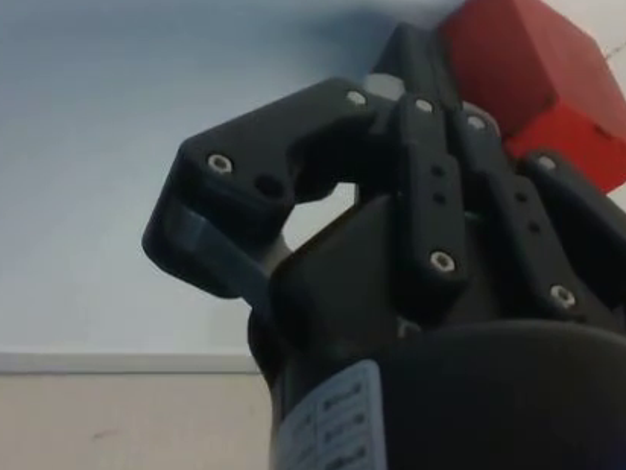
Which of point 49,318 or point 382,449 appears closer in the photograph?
point 382,449

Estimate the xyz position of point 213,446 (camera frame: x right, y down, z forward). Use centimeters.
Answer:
(-5.6, 11.9, 52.6)

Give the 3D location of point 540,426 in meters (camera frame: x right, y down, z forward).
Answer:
(0.026, 0.022, 0.107)

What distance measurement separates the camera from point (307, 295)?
0.14 meters

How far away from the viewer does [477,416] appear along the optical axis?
108 mm

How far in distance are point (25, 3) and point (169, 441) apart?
0.31m

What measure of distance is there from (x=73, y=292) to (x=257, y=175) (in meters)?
0.24

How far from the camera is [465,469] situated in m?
0.10

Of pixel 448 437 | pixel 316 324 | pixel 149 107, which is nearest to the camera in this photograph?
pixel 448 437

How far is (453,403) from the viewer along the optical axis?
10.9cm

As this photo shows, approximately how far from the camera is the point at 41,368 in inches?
16.48

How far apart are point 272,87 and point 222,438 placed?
0.909ft

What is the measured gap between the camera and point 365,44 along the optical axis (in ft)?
0.95

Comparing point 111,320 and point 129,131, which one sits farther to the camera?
point 111,320

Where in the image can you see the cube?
[537, 79]

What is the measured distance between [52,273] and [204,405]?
0.488ft

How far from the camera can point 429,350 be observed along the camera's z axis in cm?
11.6

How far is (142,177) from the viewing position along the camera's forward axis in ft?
1.06
